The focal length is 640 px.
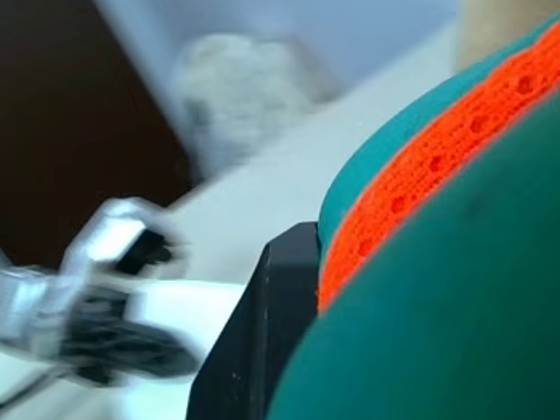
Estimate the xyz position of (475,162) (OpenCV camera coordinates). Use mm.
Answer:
(21, -5, 68)

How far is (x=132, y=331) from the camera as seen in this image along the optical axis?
14.94 inches

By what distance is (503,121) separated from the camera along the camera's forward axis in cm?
7.0

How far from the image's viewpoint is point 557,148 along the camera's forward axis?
61 millimetres

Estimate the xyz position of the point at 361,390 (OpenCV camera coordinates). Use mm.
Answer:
(8, 18, 64)

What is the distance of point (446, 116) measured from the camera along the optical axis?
0.08 m

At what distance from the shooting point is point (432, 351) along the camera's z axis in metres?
0.06

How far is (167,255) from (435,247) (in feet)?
1.27

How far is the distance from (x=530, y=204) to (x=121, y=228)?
1.248 ft

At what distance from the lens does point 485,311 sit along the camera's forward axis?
0.06 m

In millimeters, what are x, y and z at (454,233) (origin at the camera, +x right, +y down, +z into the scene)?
(18, 2, 64)

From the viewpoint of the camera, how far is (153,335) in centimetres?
37.5

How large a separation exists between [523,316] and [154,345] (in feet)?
1.10

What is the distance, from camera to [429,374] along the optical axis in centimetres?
6.2

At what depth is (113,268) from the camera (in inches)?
16.30
